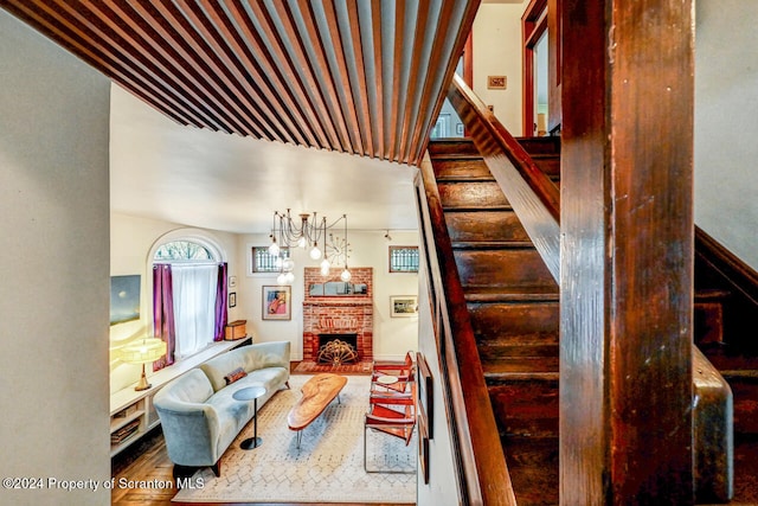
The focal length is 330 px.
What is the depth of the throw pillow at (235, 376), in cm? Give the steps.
Edge pixels: (226, 384), (247, 372)
Actual size ≈ 40.0 cm
Apparent size = √((247 - 226)² + (384 - 372)²) = 24 px
Distance from the camera = focal length · actual size / apparent size = 330 · 40.0 / 24 = 550.0 cm
